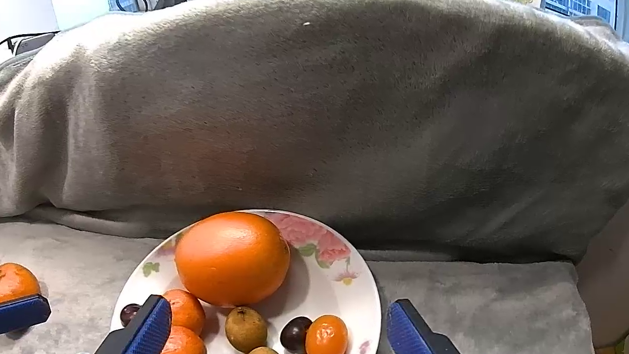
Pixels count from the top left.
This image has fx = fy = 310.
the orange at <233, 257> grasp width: 7 cm.
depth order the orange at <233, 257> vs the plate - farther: The plate.
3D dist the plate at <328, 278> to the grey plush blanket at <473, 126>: 14 cm.
